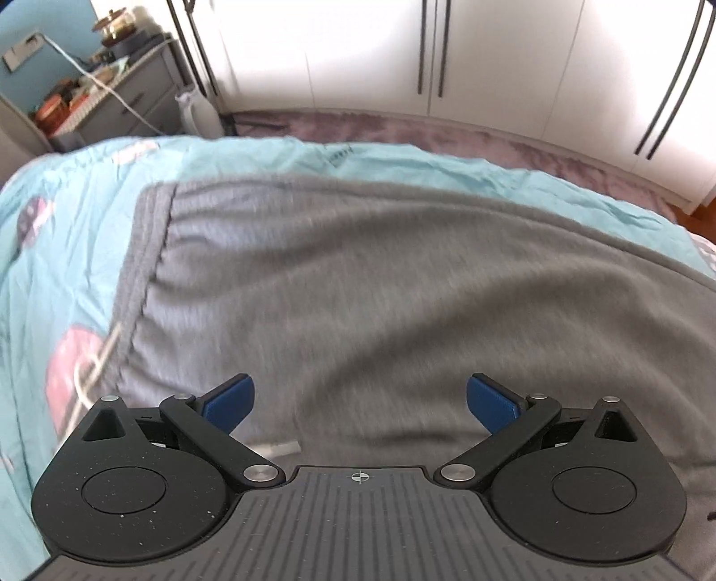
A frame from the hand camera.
- between the nightstand at (113, 113) and point (396, 257) which is further from camera
= nightstand at (113, 113)
- please estimate depth for point (177, 59)
Measure in cm. No need to be exact. Digits only.
= 83
- Point (390, 101) vs point (285, 257), which is nearer the lens?
= point (285, 257)
- Out of point (468, 152) and point (134, 442), which one is the farther away?
= point (468, 152)
- Please report the distance between the lens and point (345, 63). Measure in cm. No need to be exact. Digits only.
= 110
- what is distance between the nightstand at (113, 113) and point (390, 101)
Measure in cm. No need to be exact. Digits only.
= 104
